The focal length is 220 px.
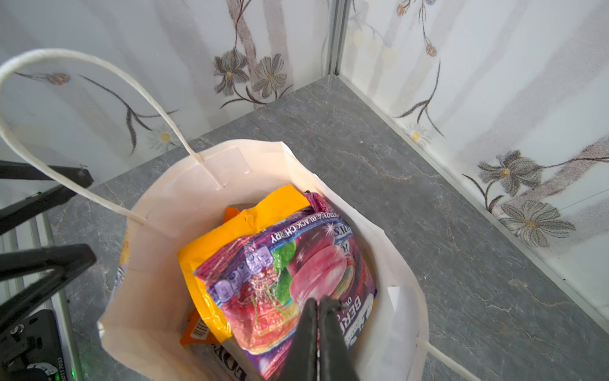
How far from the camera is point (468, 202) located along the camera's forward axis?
1.531ft

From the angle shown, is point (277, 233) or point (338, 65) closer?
point (277, 233)

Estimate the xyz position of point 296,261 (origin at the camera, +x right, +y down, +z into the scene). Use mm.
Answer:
(-5, 50, 170)

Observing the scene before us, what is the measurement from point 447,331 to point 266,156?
0.397 m

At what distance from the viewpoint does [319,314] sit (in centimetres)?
8.3

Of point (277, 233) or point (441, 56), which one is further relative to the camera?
point (441, 56)

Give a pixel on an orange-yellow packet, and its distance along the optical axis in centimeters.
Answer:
(204, 264), 17.7 centimeters

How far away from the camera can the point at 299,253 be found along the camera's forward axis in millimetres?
172

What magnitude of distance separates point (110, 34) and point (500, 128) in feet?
2.225

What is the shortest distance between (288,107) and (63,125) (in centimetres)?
42.4

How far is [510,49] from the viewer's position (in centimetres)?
32.9

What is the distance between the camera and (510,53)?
0.332 metres

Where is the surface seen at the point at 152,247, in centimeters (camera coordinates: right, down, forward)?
(-12.4, 4.3, 19.0)

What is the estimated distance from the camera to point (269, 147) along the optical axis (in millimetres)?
209

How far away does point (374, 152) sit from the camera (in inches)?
20.47

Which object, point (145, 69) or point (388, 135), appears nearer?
point (145, 69)

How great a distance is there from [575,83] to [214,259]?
0.508 metres

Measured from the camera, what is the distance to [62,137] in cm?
41.9

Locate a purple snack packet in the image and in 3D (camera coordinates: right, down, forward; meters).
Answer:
[283, 278], at (-0.015, 0.060, 0.165)
